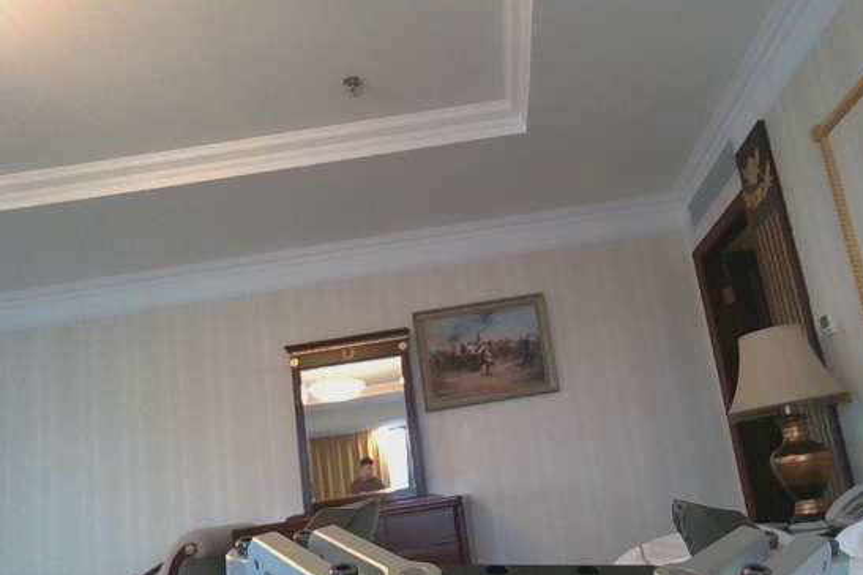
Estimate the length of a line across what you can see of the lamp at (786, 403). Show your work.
Real span ≈ 55.6 cm
Opposite edges: (743, 335), (830, 471)
Span in the image = sqrt((830 - 743)^2 + (471 - 335)^2) = 161 px
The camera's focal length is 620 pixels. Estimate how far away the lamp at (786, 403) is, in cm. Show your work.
Depth = focal length * real span / span in the image = 620 * 55.6 / 161 = 214.1 cm
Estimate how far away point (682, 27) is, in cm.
226.7
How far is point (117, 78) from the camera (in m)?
2.21
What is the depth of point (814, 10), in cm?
204.5
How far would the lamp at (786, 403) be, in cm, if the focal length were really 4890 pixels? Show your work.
Depth = focal length * real span / span in the image = 4890 * 55.6 / 161 = 1688.7 cm
